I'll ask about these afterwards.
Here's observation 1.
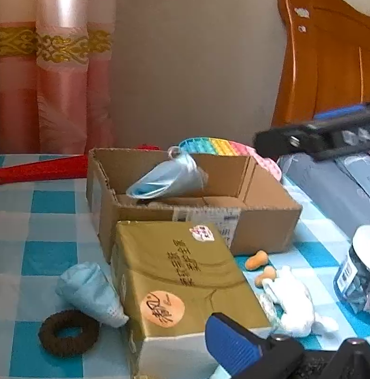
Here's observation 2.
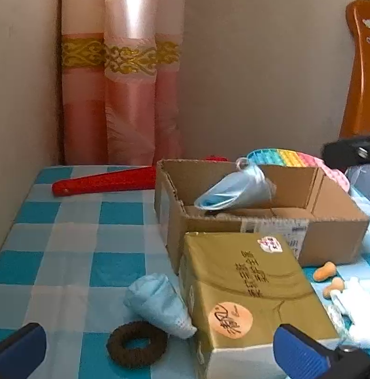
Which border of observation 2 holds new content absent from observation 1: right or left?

Left

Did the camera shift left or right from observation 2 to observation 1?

Right

